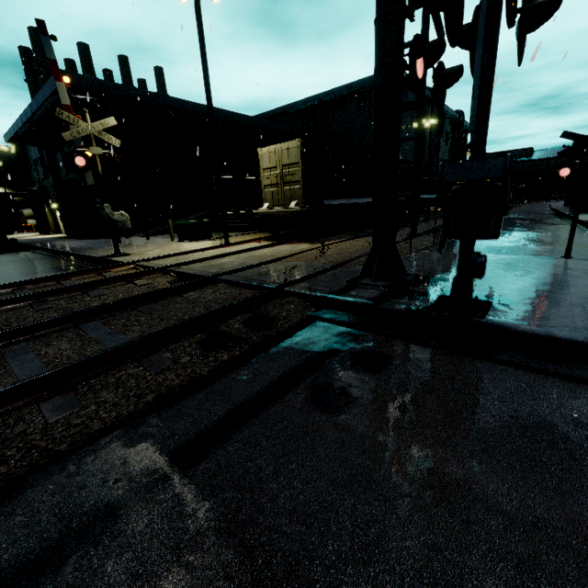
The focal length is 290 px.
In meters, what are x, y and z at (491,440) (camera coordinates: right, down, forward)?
(1.53, 1.13, 2.27)

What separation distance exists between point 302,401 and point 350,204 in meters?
14.0

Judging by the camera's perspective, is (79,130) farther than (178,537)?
Yes

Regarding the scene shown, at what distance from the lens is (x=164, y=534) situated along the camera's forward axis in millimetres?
1751

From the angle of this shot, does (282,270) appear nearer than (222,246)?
Yes

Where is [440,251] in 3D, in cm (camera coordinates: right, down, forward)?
(219, -64, 439)

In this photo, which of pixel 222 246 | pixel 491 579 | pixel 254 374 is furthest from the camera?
pixel 222 246

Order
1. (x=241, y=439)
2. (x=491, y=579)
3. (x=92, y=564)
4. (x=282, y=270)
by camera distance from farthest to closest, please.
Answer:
(x=282, y=270), (x=241, y=439), (x=92, y=564), (x=491, y=579)

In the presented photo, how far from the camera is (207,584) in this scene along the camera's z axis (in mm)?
1503

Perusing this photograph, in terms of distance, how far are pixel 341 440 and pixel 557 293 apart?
14.8 ft

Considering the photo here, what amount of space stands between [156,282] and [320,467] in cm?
699

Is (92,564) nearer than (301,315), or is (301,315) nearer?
(92,564)

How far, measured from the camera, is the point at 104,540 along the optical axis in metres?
1.74

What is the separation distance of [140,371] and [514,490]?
3.53m

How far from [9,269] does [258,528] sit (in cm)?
1543

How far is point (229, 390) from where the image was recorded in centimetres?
311

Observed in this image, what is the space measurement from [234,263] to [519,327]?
7070mm

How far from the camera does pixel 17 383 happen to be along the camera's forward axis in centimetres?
281

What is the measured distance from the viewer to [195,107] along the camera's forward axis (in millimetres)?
25750

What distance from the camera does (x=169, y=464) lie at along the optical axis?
7.33 feet

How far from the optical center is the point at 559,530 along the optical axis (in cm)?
165

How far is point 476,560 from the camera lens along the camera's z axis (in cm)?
153

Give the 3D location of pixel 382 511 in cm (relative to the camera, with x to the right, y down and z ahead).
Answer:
(54, 133, 180)
